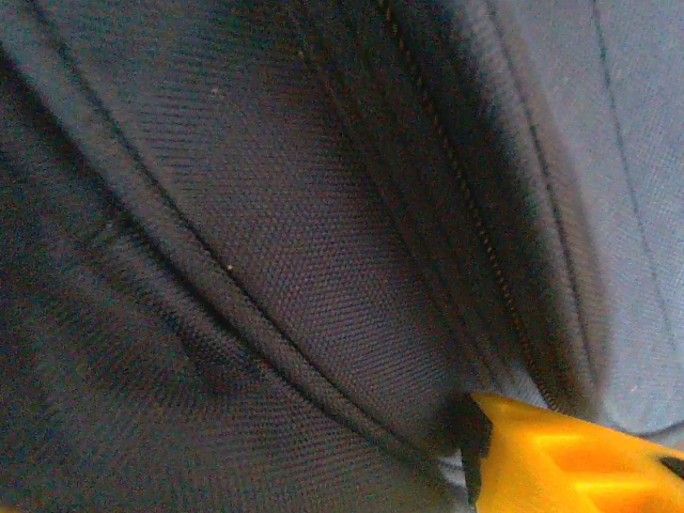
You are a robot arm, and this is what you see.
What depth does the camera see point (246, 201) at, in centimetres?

7.4 centimetres

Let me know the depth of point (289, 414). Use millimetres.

79 millimetres

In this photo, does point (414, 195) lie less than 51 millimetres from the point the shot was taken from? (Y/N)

N

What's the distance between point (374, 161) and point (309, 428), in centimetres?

5.3 centimetres

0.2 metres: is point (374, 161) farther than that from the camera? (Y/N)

N

